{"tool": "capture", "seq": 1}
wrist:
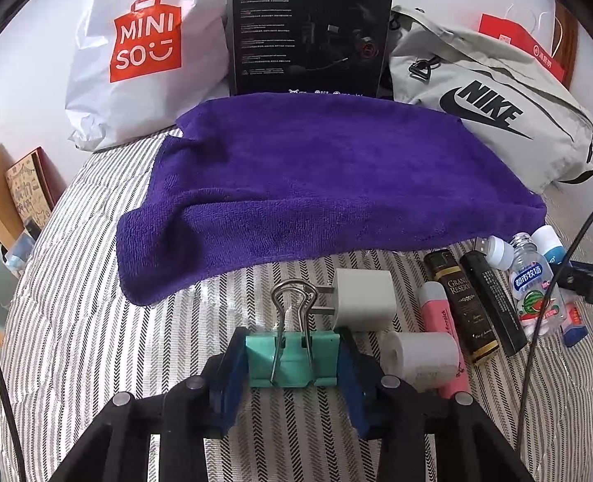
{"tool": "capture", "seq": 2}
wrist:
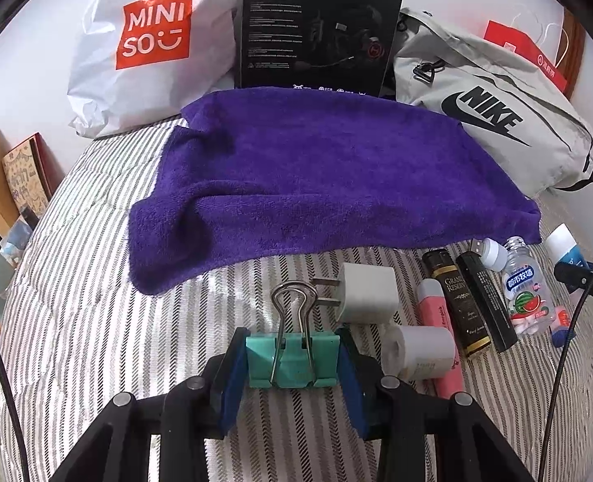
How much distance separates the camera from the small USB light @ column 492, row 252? 15.1 cm
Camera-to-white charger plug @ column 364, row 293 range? 11.6 cm
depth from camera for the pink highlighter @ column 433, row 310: 12.7 cm
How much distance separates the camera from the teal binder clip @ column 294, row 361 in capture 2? 9.8 cm
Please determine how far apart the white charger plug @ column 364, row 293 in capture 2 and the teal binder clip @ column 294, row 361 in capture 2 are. 4.6 cm
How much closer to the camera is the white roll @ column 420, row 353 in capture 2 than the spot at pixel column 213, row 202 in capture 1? 3.7 cm
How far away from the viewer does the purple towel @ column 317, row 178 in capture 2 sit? 19.7 cm
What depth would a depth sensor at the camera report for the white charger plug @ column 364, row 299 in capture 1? 10.8 cm
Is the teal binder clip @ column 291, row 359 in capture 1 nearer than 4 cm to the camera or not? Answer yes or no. No
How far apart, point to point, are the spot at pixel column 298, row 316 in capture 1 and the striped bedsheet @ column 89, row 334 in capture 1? 13.0 cm
